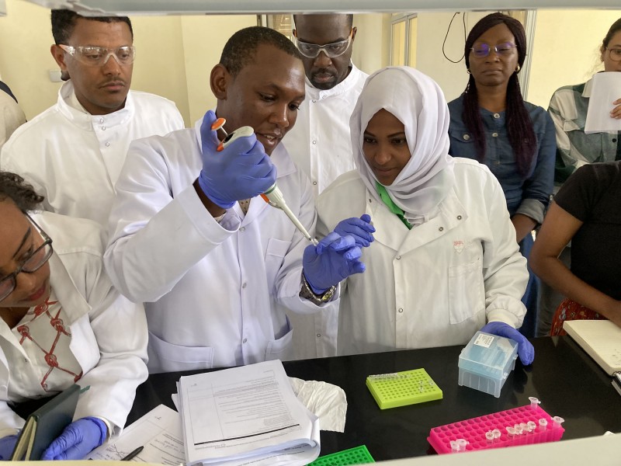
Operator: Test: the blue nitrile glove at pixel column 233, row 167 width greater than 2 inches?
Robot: yes
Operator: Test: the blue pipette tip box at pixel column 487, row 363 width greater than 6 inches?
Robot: no
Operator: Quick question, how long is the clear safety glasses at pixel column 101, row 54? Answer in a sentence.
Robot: My estimate is 6.5 inches.
